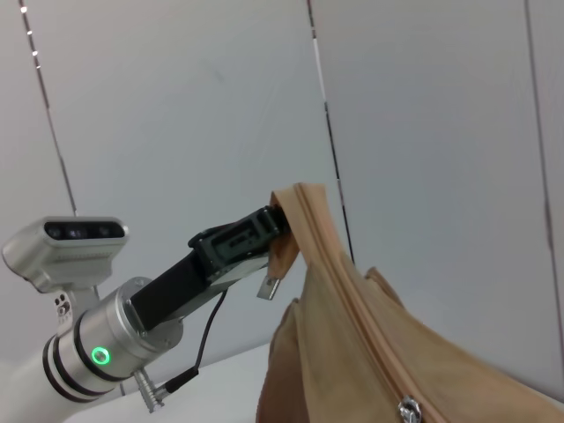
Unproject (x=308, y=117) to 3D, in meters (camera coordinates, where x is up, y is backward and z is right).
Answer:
(0.156, -0.872, 0.034)

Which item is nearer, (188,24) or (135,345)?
(135,345)

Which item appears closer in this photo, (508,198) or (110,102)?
(508,198)

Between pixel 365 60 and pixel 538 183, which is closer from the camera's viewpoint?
pixel 538 183

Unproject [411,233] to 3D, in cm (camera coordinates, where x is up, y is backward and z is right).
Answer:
(-2.9, -77.5, 18.0)

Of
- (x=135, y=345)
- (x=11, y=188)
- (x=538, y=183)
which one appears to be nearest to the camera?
(x=135, y=345)

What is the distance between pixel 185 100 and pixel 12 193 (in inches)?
10.58

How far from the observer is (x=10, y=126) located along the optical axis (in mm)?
716

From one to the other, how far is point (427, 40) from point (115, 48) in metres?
0.422

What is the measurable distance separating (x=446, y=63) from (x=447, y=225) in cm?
20.4

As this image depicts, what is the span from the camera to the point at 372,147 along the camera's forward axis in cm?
81.2

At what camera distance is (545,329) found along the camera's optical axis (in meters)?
0.599

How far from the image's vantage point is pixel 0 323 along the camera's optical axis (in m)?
0.742

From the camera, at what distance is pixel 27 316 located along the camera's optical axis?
75.3 centimetres

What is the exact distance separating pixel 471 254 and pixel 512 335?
0.106 metres

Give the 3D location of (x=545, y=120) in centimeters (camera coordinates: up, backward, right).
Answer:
(9.1, -53.2, 25.4)

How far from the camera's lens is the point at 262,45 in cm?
82.8

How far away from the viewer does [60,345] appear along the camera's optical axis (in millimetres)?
356

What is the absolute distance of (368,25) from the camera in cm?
75.1

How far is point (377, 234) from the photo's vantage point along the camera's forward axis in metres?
0.856

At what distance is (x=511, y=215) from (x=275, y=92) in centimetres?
41.3

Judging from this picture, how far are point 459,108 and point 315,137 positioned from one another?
0.964ft

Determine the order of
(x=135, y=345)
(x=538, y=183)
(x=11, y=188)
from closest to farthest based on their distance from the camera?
(x=135, y=345) → (x=538, y=183) → (x=11, y=188)
